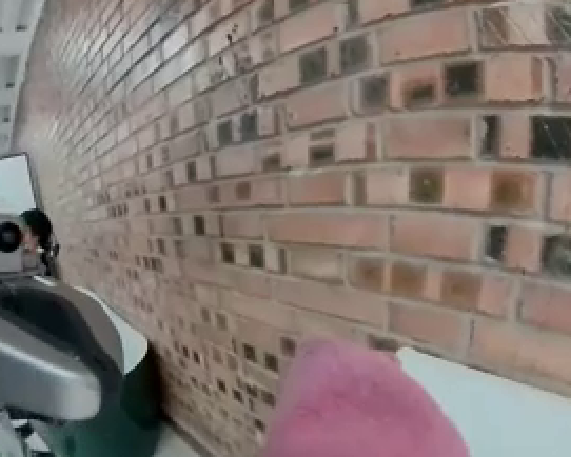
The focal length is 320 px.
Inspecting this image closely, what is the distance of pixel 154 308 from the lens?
3.659 ft

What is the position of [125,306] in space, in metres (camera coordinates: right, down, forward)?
(-0.756, 0.329, 1.383)

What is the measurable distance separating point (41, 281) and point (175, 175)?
675mm

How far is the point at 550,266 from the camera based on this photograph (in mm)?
294

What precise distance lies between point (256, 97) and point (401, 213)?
1.076 ft

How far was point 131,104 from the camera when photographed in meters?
0.935

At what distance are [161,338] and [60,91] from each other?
145.1 centimetres

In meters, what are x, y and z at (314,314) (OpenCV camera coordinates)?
(0.053, 0.153, 0.557)

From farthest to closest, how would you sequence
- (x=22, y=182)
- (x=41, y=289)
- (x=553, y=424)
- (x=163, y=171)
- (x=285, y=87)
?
(x=22, y=182), (x=163, y=171), (x=285, y=87), (x=553, y=424), (x=41, y=289)

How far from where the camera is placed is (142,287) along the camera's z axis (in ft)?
3.795

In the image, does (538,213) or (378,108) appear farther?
(378,108)

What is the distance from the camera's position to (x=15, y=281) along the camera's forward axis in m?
0.157

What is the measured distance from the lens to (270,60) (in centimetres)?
54.0

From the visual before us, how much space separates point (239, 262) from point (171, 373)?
2.556 ft

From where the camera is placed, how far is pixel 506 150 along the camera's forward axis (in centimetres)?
32.2

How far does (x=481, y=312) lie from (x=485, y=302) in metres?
0.015

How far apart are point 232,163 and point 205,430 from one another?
102.3 cm

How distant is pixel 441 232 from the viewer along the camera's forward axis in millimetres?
384

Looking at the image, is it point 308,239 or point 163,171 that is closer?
point 308,239

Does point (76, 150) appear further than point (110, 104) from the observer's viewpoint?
Yes

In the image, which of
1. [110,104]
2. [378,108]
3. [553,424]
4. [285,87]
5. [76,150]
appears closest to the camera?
[553,424]

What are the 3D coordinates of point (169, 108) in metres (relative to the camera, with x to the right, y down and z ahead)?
(-0.276, -0.302, 0.785)

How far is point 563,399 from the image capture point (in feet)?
0.892
